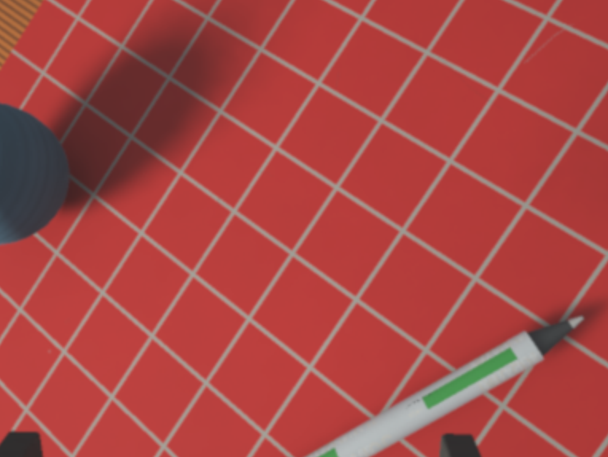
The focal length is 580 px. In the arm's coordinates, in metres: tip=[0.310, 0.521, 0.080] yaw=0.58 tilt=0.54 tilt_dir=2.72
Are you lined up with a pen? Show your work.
Pen: pixel (403, 419)
Spot straight below the gripper: (328, 403)
Error right in the picture: about 0.021 m
Error up in the picture: about -0.002 m
Picture right, in the arm's axes = (cos(yaw), sin(yaw)) = (cos(0.58), sin(0.58)) = (0.836, 0.548)
Picture up, in the arm's axes = (-sin(yaw), cos(yaw)) = (-0.548, 0.836)
Move = error right * picture right + error up * picture up = 0.021 * (0.836, 0.548) + (-0.002) * (-0.548, 0.836) = (0.019, 0.010) m
Target = tip + move = (0.310, 0.521) + (0.019, 0.010) = (0.329, 0.531) m
Length of the move = sqrt(0.019^2 + 0.010^2) = 0.021 m
Lined up (within 0.02 m)? 0.021 >= 0.02, so no
